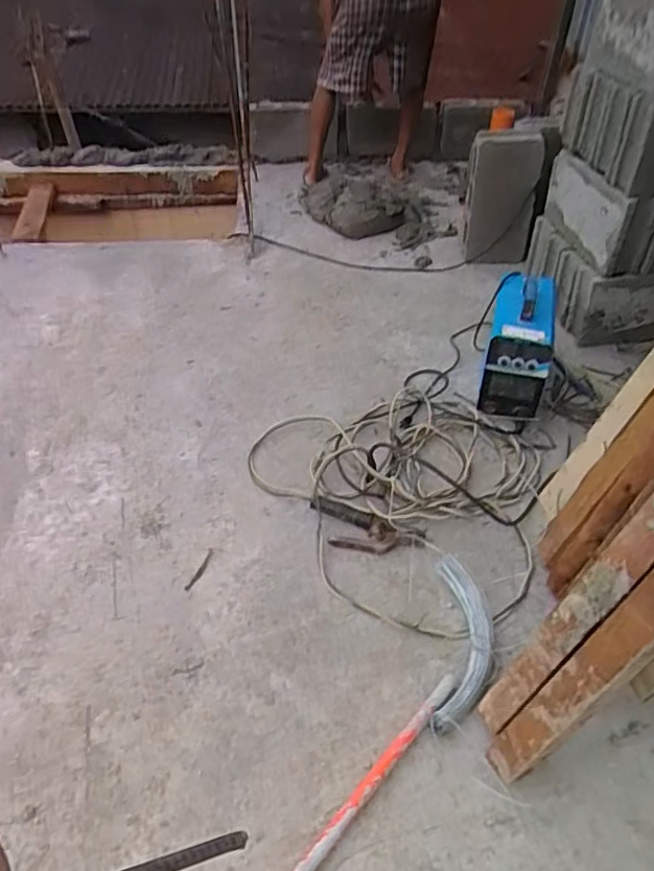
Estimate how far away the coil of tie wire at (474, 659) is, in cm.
105.3
